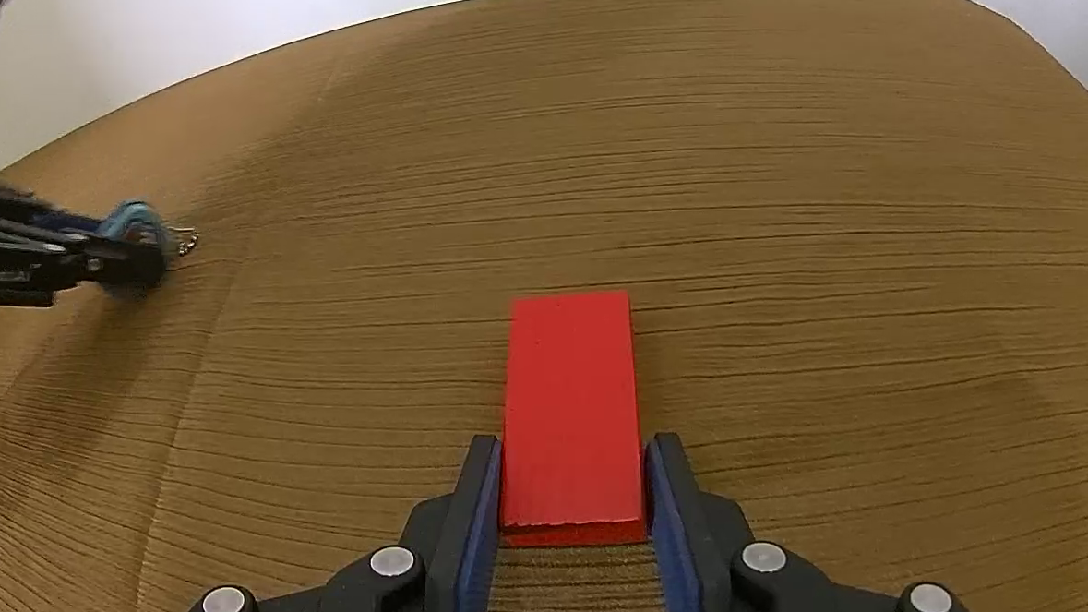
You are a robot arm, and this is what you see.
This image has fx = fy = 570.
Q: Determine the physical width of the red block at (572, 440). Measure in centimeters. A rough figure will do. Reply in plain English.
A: The red block at (572, 440) is roughly 3 cm across.
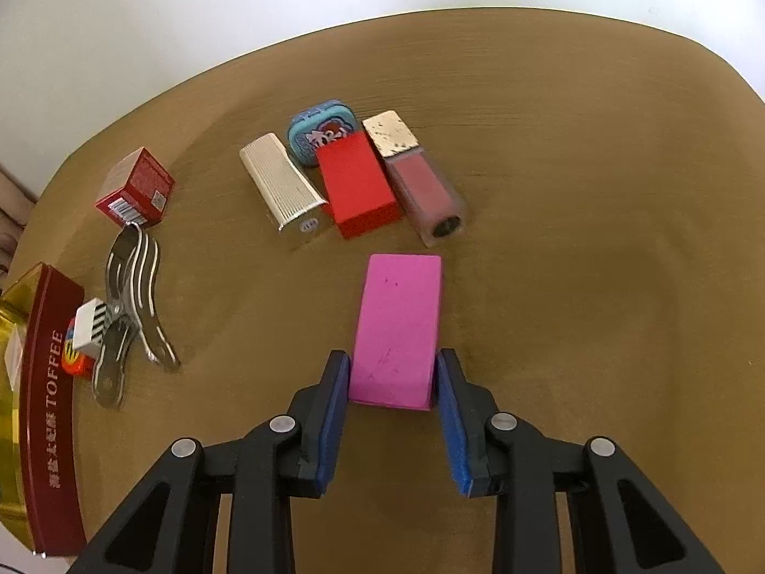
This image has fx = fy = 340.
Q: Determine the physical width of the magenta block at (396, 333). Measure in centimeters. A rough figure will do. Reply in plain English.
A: The magenta block at (396, 333) is roughly 3 cm across.
